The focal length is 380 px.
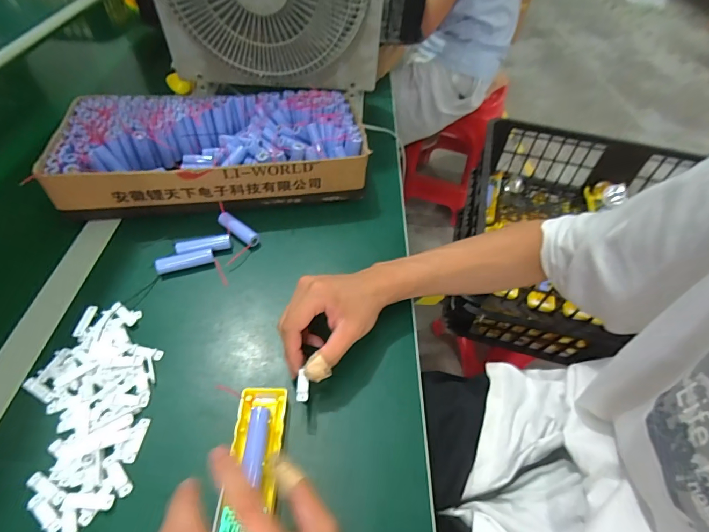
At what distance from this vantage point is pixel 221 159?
569 millimetres

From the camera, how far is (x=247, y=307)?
448 mm

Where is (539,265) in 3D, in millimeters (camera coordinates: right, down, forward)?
(219, 0, 449)

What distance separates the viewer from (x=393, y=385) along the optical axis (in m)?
0.397

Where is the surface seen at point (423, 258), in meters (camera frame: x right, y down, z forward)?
(0.079, -0.008, 0.433)

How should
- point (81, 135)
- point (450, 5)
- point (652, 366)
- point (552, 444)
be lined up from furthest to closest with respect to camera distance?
point (450, 5) → point (81, 135) → point (552, 444) → point (652, 366)

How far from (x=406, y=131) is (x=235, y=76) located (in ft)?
2.446

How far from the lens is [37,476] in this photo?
32.2 centimetres

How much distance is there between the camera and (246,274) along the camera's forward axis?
18.96 inches

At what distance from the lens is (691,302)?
0.287 m

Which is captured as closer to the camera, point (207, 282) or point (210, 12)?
point (207, 282)

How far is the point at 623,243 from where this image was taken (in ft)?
1.154

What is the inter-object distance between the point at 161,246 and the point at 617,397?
1.772 feet

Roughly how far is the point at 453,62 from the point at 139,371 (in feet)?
4.077

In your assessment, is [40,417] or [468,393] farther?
[468,393]

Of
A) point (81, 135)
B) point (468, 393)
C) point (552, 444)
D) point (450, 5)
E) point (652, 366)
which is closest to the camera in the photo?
point (652, 366)

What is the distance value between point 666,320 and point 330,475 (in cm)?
30.9

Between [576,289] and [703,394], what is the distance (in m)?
0.165

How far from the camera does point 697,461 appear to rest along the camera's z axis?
0.849 feet

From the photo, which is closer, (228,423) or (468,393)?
(228,423)

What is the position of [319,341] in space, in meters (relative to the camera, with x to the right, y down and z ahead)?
(-0.037, 0.080, 0.404)

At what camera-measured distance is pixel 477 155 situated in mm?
1580

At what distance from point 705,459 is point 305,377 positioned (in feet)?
0.979
